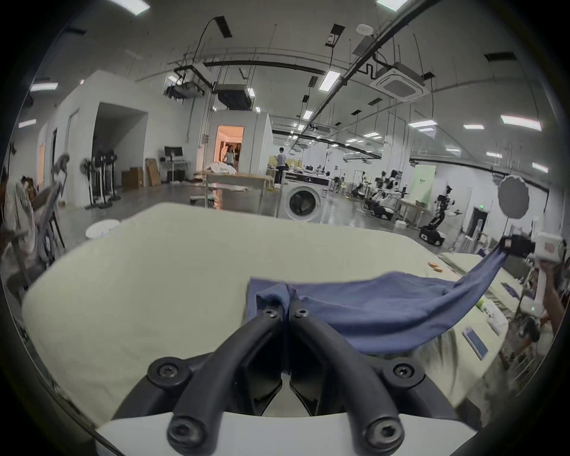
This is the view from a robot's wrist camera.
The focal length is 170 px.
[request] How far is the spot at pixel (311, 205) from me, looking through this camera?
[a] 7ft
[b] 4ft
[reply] [a] 7ft
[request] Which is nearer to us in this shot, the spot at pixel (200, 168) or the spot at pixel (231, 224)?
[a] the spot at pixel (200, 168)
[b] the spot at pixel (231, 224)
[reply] [b] the spot at pixel (231, 224)
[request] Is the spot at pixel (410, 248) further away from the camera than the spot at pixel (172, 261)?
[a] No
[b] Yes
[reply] [b] Yes
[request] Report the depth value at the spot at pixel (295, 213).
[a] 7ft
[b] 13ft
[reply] [a] 7ft
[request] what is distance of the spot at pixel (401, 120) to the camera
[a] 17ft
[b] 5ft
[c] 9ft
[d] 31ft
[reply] [a] 17ft
